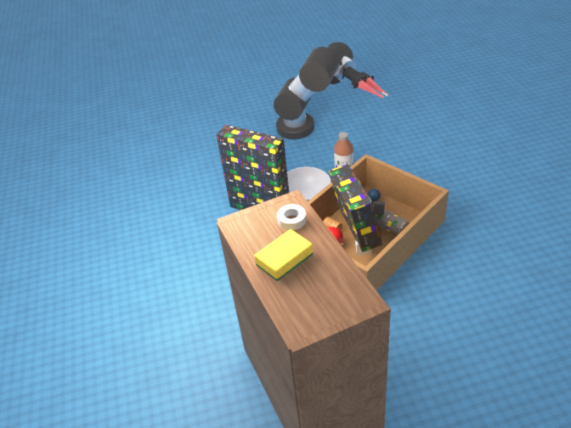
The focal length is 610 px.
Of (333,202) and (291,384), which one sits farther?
(333,202)

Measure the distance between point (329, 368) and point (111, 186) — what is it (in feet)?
4.21

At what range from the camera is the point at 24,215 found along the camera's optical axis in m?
2.04

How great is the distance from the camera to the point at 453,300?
162.6cm

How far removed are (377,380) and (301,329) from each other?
9.94 inches

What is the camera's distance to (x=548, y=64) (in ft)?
8.09

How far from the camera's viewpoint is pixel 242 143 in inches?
69.11

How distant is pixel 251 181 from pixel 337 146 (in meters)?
0.32

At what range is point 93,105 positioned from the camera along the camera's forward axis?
252.0cm

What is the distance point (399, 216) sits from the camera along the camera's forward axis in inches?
71.17

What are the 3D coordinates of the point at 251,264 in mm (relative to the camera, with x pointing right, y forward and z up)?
(-64, 1165, -97)

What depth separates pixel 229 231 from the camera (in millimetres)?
1238

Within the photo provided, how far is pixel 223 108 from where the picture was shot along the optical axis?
7.956 ft

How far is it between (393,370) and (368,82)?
105.0cm

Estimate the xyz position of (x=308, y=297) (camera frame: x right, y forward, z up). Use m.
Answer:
(0.042, 1.094, -0.150)

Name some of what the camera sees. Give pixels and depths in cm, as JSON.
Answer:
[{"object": "bottle", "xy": [343, 151], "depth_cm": 196.6}, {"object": "bowl", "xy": [308, 181], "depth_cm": 202.7}, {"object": "sponge", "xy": [284, 255], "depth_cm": 113.6}]

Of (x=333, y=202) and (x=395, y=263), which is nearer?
(x=395, y=263)
